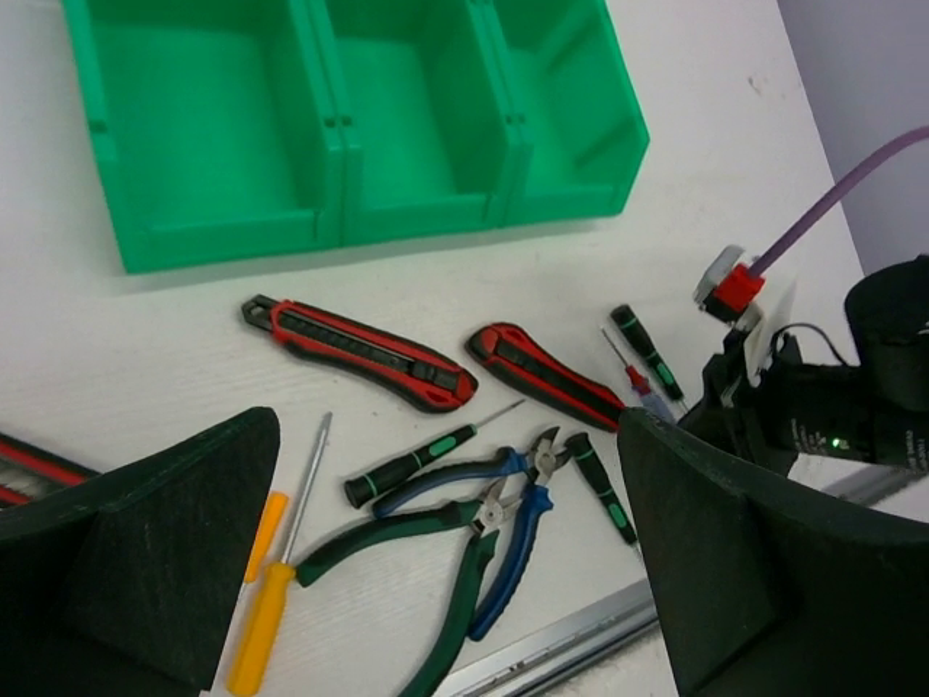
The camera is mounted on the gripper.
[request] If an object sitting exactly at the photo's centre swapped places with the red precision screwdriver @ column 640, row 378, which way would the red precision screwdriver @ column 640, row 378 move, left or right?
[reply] left
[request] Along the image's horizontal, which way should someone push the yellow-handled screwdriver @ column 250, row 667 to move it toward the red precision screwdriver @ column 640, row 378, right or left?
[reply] right
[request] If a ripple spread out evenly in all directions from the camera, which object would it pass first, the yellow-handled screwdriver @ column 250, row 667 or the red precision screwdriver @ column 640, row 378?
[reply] the yellow-handled screwdriver
